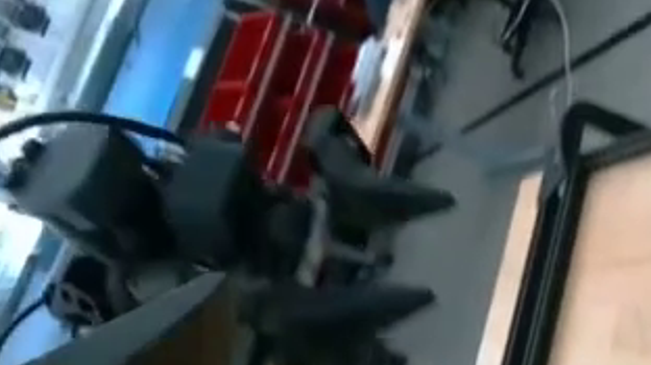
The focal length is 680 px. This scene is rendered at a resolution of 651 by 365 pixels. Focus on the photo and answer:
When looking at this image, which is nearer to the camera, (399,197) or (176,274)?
(399,197)

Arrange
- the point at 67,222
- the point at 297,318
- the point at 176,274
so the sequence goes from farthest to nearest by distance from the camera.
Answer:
the point at 176,274, the point at 67,222, the point at 297,318

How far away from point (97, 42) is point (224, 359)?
5034mm

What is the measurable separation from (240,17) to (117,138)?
4629mm

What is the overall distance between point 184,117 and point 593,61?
9.677 feet

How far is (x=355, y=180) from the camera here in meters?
0.379

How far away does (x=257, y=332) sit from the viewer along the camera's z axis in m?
0.335

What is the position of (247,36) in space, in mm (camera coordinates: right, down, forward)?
(-523, -1009, 4772)

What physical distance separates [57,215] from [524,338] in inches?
22.57

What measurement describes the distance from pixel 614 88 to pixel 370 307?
239.3 cm

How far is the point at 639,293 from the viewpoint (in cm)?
60.9

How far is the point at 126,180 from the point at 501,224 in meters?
2.826

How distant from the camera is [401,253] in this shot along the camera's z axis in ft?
14.643

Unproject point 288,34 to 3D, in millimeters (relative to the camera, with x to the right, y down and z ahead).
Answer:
(-235, -1019, 4719)

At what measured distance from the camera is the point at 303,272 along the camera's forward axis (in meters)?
0.373

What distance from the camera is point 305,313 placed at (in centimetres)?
33.3

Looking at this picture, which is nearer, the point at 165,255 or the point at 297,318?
the point at 297,318

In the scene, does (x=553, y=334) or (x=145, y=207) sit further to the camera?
(x=553, y=334)

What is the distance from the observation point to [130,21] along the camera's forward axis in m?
4.959

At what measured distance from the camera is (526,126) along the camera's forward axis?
10.290ft

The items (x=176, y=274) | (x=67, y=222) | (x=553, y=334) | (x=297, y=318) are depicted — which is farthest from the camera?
(x=553, y=334)

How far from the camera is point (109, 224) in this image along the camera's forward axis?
1.218 feet

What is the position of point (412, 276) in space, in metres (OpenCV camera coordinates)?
(0.533, 0.569, 4.052)
